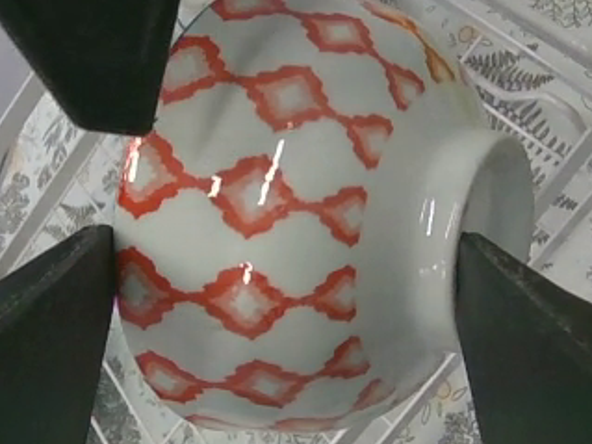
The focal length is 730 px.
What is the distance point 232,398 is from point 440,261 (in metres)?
0.051

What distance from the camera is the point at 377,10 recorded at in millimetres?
156

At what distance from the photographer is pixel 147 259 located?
142mm

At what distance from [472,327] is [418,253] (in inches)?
0.66

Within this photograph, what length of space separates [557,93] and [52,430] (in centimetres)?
30.1

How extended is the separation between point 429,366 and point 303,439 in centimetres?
24.5

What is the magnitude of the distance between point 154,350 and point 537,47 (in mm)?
279

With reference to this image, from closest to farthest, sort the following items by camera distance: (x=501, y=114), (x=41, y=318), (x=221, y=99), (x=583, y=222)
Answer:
(x=41, y=318)
(x=221, y=99)
(x=583, y=222)
(x=501, y=114)

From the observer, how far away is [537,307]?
10.2cm

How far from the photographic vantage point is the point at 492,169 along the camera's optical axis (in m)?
0.153

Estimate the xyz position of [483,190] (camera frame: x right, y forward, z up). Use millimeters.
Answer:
(39, 152, 7)

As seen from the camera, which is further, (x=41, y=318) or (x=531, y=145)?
(x=531, y=145)

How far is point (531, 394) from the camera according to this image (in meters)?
0.104

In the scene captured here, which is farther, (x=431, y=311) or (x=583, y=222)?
(x=583, y=222)

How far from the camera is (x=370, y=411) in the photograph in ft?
0.527

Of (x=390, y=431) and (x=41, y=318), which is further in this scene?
(x=390, y=431)

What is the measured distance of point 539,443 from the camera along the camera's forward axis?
101 millimetres

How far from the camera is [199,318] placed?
0.466 feet

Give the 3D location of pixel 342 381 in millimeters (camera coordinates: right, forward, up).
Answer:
(9, 149, -32)

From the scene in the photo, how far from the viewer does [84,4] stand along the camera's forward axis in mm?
103

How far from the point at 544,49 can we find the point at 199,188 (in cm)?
27.3

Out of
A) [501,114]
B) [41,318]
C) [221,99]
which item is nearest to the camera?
[41,318]

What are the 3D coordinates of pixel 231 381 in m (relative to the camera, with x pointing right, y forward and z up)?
(-0.013, 0.148, -0.032)
